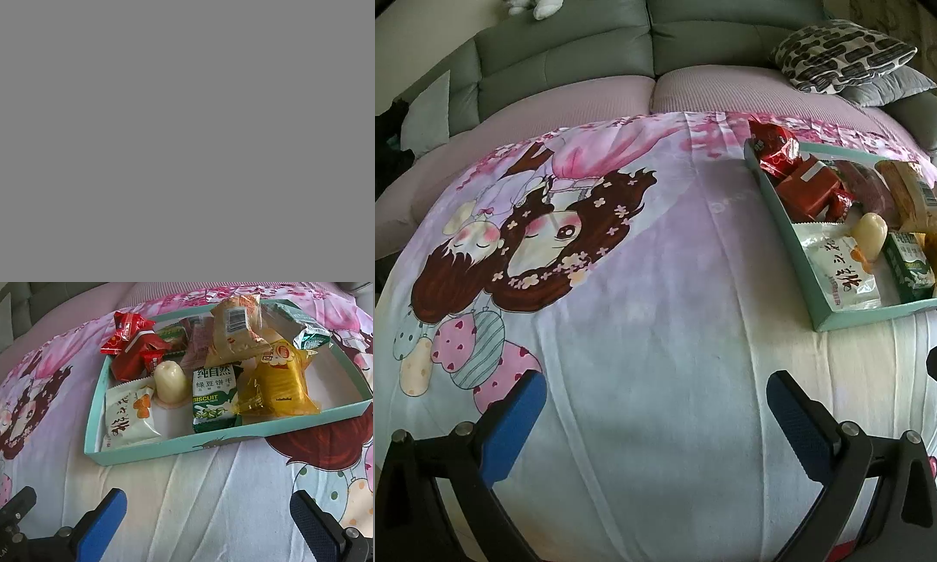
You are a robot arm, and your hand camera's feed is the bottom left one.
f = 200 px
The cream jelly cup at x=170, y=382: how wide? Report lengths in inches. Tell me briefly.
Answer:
Best guess: 1.4 in.
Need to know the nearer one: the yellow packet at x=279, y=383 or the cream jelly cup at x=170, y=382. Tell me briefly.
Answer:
Pretty sure it's the yellow packet.
